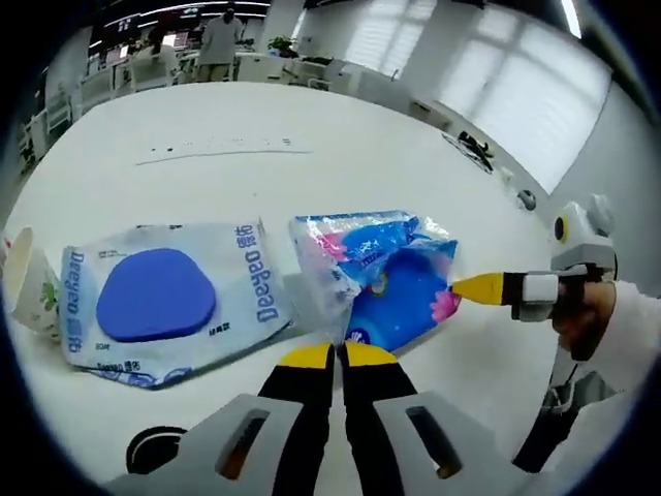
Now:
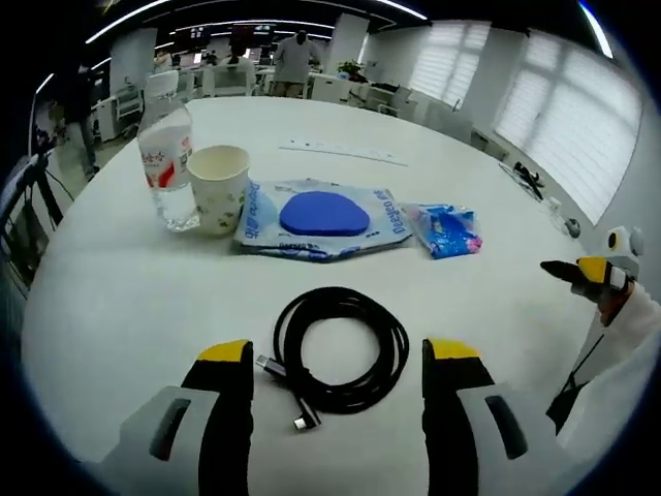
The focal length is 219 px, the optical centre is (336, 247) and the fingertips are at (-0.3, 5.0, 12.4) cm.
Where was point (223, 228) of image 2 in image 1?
[55, 338]
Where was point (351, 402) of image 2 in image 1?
out of view
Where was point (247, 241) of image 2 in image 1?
[72, 358]
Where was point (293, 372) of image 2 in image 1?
out of view
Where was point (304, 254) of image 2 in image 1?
[124, 380]
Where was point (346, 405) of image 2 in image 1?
out of view
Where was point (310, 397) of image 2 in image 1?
out of view
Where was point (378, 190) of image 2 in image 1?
[244, 225]
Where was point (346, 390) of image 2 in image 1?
out of view
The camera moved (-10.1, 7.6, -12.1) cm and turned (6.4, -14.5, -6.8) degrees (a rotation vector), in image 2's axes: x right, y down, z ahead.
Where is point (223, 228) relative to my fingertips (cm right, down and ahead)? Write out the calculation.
Match in image 1: (55, 338)
Lens distortion: too large to triangulate
Depth by eye ≈ 21.5 cm
Right of the camera ≈ -12.3 cm
Down from the camera ≈ -2.0 cm
From the fingertips = (right, down, depth) − fingertips = (-12.3, -2.0, 21.5) − (-0.3, 5.0, 12.4) = (-12.0, -7.0, 9.1) cm
Between the fingers? no
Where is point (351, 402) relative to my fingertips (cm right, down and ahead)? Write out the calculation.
Match in image 1: out of view, so can't triangulate
Depth by eye ≈ 13.7 cm
Right of the camera ≈ 1.1 cm
Down from the camera ≈ 11.9 cm
From the fingertips = (right, down, depth) − fingertips = (1.1, 11.9, 13.7) − (-0.3, 5.0, 12.4) = (1.4, 6.9, 1.3) cm
Between the fingers? no
